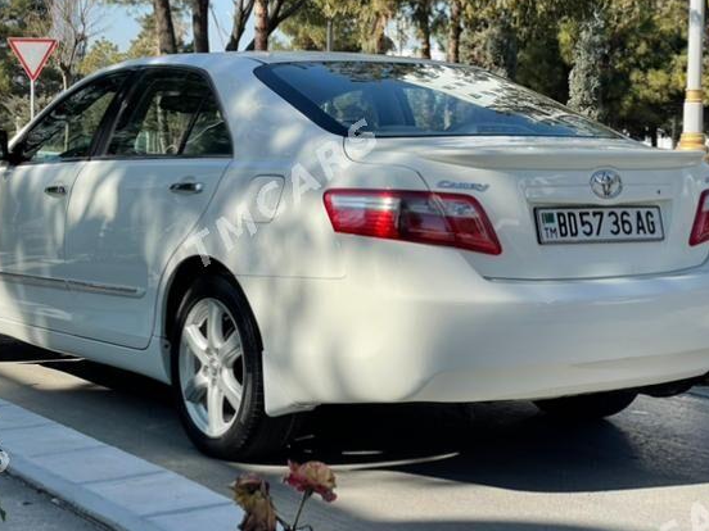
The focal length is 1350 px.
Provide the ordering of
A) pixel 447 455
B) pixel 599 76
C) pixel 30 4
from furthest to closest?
pixel 30 4, pixel 599 76, pixel 447 455

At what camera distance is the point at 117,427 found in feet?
19.5

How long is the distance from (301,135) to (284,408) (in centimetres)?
102

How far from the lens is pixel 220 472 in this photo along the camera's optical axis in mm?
5124

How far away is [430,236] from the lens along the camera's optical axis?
4.54m

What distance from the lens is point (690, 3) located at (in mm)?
14535

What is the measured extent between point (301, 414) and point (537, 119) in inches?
60.3

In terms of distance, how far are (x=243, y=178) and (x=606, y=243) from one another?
1.39 metres

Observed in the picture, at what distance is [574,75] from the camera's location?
135 ft

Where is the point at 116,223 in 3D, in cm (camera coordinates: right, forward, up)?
(-104, 583, 18)

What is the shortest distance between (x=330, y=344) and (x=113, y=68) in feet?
7.99

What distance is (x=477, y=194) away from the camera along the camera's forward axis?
460cm

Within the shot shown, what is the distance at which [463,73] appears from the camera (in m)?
6.09

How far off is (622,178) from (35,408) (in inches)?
118

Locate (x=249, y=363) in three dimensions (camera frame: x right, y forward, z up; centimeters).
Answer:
(-39, 501, -37)

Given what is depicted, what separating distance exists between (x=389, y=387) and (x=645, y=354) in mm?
969

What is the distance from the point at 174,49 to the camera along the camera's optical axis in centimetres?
2116

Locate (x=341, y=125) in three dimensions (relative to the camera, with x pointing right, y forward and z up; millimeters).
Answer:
(-50, 5035, 526)

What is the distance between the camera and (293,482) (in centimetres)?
240

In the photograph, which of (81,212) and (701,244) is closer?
(701,244)

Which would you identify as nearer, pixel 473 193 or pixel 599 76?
pixel 473 193

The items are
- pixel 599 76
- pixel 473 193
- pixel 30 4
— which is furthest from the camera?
pixel 30 4

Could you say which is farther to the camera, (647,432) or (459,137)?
(647,432)
